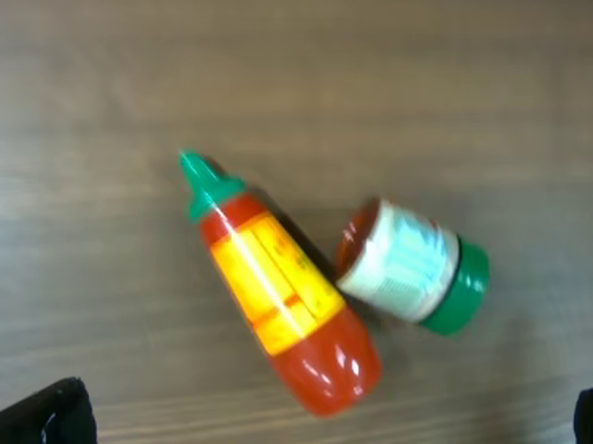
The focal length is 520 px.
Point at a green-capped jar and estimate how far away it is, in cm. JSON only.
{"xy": [416, 267], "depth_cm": 30.7}
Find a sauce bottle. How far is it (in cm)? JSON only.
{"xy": [278, 287], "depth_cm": 29.9}
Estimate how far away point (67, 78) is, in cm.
32.9
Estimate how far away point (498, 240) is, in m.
0.398
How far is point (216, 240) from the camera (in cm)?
30.7
